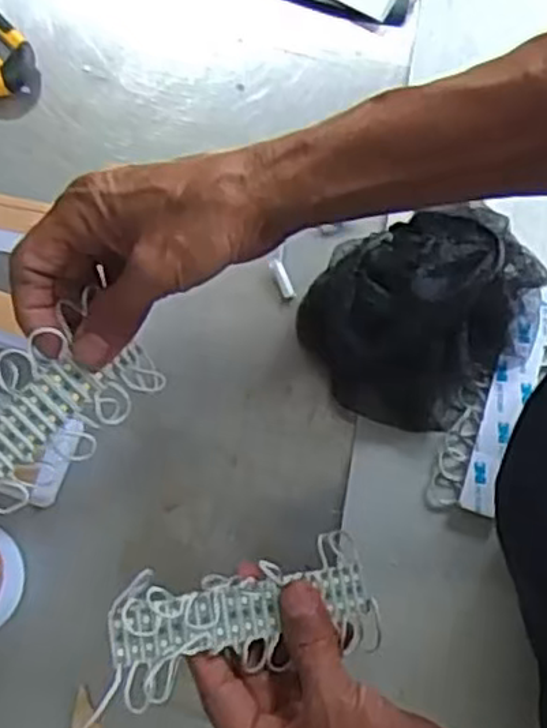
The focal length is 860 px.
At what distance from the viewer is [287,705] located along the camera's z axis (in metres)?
0.433

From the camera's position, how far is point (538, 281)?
1.713ft

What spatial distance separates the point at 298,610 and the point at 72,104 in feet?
1.231

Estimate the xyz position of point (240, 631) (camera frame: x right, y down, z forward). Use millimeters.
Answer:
(-16, 130, 421)

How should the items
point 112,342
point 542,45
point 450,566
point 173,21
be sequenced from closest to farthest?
point 542,45 → point 112,342 → point 450,566 → point 173,21

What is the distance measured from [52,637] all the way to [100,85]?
0.364 meters

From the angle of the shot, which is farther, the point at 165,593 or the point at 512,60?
the point at 165,593

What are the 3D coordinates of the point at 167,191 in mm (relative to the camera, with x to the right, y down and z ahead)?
(-47, -76, 376)

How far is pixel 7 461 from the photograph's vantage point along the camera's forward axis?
41.3 centimetres

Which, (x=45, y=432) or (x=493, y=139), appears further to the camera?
(x=45, y=432)

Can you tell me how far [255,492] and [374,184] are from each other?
0.721ft

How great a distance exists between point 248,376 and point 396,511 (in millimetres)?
122

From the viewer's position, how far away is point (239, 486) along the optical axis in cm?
52.2

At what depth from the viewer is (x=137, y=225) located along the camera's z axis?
379mm

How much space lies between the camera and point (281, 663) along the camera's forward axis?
0.423m

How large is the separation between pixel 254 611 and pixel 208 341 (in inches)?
7.18

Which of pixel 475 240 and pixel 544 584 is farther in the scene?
pixel 475 240

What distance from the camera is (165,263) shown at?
0.377 meters

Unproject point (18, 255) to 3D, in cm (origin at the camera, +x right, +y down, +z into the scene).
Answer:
(-11.6, -5.0, 39.3)

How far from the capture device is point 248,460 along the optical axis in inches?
20.69

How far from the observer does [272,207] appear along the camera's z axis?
37.9cm

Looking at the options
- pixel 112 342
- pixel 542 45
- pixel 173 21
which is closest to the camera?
pixel 542 45

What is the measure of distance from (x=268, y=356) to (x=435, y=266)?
0.121 metres
